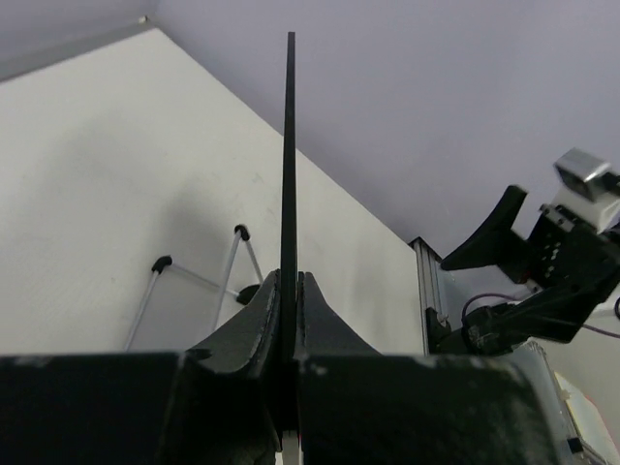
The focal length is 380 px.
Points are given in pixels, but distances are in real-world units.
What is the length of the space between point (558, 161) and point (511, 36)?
40.5 cm

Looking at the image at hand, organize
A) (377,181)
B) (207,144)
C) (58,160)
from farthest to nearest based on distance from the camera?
(377,181) > (207,144) > (58,160)

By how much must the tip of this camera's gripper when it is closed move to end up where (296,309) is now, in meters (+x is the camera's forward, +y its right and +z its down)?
(-0.046, 0.002, 0.002)

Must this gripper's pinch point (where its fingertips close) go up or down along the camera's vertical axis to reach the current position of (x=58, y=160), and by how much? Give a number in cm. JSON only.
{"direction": "up", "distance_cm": 9.9}

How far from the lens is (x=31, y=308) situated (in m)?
0.308

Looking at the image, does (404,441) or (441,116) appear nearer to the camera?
(404,441)

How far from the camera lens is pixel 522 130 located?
73.5 centimetres

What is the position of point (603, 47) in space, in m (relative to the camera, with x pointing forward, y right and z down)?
(0.633, 0.495, -0.317)

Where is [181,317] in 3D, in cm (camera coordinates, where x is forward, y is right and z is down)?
(39.6, -13.2, 8.4)

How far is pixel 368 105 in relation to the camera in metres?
0.758

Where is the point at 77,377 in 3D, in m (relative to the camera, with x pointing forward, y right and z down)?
(0.033, -0.020, 0.012)

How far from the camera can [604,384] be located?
44.98 inches

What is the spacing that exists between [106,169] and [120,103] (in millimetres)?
131

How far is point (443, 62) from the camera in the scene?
0.690 meters

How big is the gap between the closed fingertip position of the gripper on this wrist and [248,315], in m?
0.052

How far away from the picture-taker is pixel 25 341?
293 millimetres

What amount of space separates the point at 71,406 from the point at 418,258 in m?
0.898

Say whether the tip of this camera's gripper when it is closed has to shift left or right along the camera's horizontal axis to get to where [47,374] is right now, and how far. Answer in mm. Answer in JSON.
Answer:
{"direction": "left", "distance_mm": 18}

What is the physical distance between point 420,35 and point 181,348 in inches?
25.25

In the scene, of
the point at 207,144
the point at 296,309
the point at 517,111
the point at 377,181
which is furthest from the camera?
the point at 377,181

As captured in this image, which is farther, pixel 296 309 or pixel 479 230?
pixel 479 230

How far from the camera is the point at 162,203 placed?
1.522ft

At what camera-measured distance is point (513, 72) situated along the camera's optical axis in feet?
2.225

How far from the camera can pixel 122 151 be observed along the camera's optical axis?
0.468 meters

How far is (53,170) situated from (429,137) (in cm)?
65.5

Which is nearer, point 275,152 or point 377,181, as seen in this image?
point 275,152

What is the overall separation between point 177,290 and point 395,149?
0.565m
